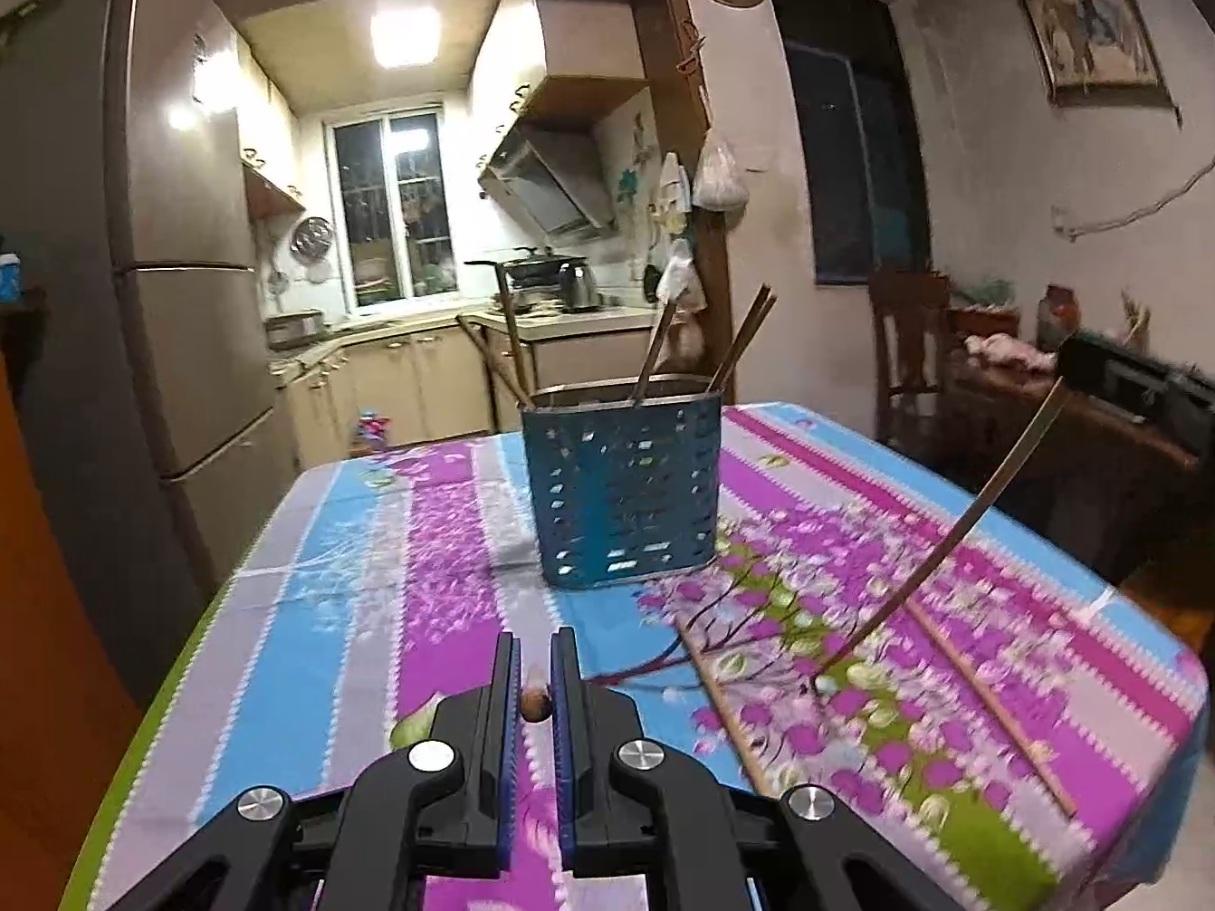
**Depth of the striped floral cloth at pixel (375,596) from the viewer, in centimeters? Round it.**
45 cm

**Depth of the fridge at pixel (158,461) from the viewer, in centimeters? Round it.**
77 cm

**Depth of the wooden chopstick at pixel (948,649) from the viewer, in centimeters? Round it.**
29 cm

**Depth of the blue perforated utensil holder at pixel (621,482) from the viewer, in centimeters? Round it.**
40 cm

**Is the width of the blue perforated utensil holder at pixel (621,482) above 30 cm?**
no

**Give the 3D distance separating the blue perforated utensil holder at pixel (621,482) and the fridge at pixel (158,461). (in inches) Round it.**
31 in

